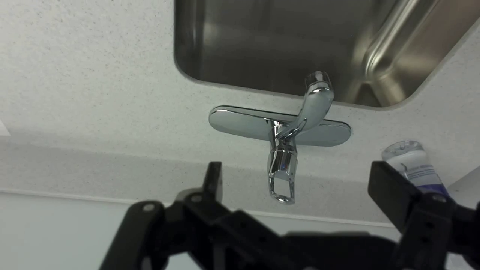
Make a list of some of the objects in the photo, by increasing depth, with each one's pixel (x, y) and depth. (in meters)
- chrome faucet: [283, 132], 0.391 m
- clear plastic bottle: [409, 158], 0.522 m
- stainless steel sink: [376, 53], 0.532 m

